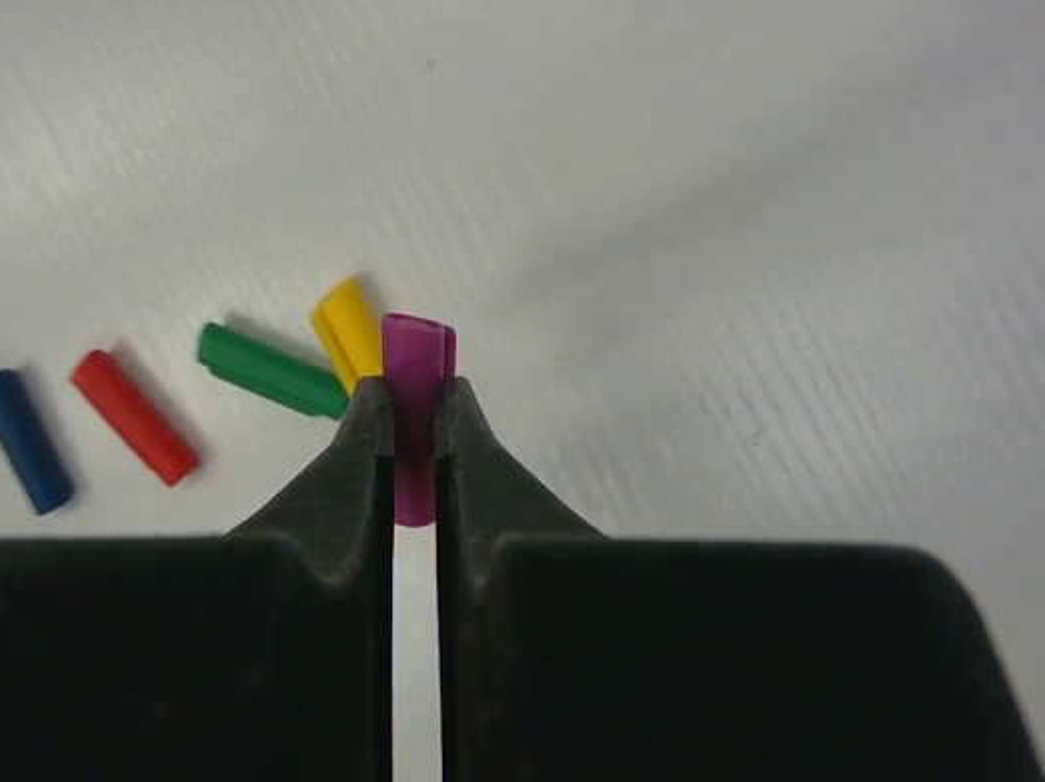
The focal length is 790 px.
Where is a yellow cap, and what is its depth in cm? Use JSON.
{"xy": [345, 323], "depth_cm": 19.6}
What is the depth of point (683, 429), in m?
0.195
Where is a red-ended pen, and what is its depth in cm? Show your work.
Position in the image: (111, 391)
Opposite edges: (82, 358), (186, 475)
Size in pixels = √((186 - 82)² + (475 - 358)²) = 157 px
Real size ≈ 4.2 cm
Depth = focal length · real size / size in pixels = 790 · 4.2 / 157 = 21.1 cm
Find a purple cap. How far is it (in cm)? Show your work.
Position in the image: (417, 343)
Opposite edges: (418, 319), (418, 525)
Size in pixels = 525 - 319 = 206 px
Real size ≈ 3.6 cm
Depth = focal length · real size / size in pixels = 790 · 3.6 / 206 = 13.8 cm
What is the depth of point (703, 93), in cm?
18.2
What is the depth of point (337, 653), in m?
0.052
